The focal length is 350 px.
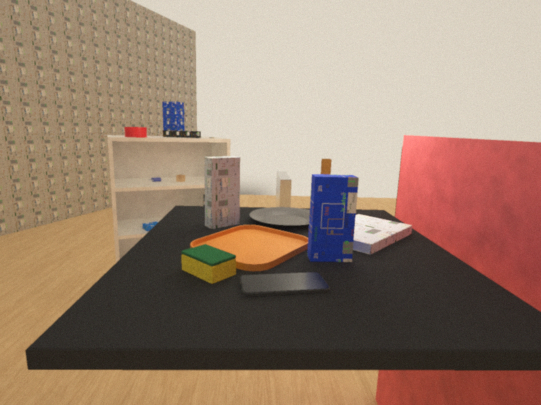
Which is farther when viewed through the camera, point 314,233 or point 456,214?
point 456,214

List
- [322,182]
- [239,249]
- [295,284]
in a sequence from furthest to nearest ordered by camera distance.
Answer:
[239,249], [322,182], [295,284]

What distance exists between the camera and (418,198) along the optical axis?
1045mm

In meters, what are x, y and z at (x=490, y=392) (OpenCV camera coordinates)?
(0.446, 0.386, 0.711)

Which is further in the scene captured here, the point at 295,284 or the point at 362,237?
the point at 362,237

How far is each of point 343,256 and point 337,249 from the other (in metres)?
0.020

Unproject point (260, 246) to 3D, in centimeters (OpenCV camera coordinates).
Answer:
(-2.2, 9.9, 78.0)

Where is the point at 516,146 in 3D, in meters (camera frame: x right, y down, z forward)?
(0.459, -0.104, 0.653)

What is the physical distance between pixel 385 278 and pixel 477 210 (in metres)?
0.298

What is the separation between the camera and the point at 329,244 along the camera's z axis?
70.2 cm

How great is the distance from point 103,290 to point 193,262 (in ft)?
0.483

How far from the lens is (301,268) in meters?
0.674

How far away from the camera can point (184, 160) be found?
206.1 cm

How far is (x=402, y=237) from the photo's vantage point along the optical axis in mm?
883

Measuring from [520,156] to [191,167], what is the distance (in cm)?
171.9

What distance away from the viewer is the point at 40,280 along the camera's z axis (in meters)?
2.297

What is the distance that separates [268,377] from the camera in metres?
1.468

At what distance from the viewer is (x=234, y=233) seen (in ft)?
2.846

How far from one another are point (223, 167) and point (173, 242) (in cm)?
23.0

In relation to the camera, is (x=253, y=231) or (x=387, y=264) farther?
(x=253, y=231)

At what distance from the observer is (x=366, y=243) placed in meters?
0.762

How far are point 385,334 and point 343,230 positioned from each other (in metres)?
0.263

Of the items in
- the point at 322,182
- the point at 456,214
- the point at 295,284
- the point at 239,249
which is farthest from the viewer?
the point at 456,214
